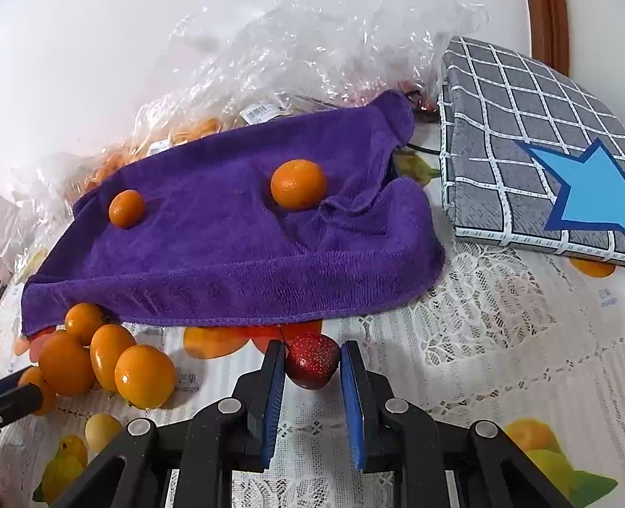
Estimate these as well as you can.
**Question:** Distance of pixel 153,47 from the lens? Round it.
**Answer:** Around 34 cm

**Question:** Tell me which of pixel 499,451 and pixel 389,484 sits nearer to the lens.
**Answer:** Pixel 499,451

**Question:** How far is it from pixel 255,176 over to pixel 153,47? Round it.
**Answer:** Around 35 cm

